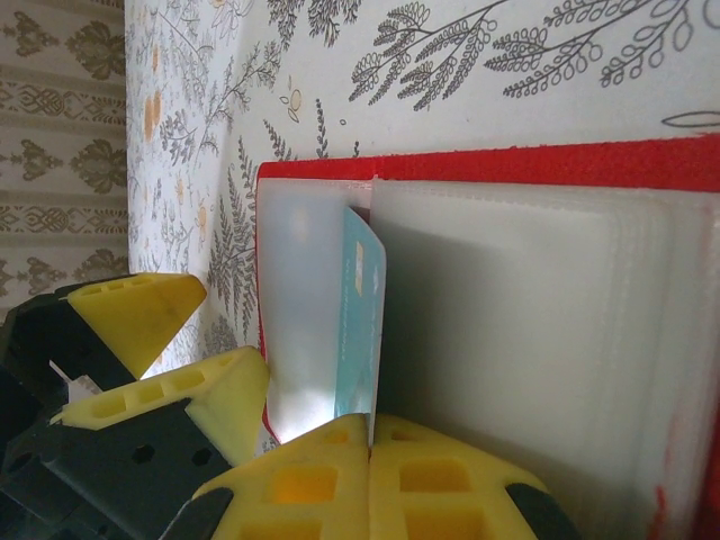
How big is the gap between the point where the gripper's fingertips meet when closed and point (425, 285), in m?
0.034

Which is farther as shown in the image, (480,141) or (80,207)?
(80,207)

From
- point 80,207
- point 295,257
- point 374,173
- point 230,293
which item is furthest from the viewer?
point 80,207

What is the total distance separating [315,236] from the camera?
131mm

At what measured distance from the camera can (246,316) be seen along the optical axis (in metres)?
0.200

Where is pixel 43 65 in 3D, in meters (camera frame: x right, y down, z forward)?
(-0.378, -0.241, 0.513)

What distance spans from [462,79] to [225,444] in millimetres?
124

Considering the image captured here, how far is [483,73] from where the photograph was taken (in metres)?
0.086

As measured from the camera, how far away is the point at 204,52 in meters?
0.240

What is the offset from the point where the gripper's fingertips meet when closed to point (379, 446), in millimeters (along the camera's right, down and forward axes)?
(2, -5, -18)

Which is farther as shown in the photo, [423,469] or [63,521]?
[63,521]

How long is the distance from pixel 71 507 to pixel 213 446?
0.129ft

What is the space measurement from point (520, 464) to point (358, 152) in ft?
0.281

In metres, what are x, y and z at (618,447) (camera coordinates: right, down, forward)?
(0.036, 0.025, 0.062)

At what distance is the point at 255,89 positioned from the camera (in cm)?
18.2

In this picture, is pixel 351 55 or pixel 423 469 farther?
pixel 351 55

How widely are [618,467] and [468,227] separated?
0.147 feet

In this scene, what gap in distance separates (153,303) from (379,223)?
0.174 m

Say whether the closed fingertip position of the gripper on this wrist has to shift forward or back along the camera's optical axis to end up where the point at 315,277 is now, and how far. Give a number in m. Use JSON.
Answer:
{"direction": "forward", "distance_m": 0.040}

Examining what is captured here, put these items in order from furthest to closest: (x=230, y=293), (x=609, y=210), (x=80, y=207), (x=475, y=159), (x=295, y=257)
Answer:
(x=80, y=207)
(x=230, y=293)
(x=295, y=257)
(x=475, y=159)
(x=609, y=210)

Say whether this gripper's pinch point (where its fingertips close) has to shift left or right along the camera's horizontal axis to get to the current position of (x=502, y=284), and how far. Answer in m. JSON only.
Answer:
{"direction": "right", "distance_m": 0.023}

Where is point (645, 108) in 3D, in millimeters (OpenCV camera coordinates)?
(41, -23, 63)

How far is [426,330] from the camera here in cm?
9.5

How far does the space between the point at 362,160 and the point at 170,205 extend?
253mm

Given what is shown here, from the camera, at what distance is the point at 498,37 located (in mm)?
83

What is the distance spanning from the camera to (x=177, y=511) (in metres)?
0.133

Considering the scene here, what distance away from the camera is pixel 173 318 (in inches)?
9.42
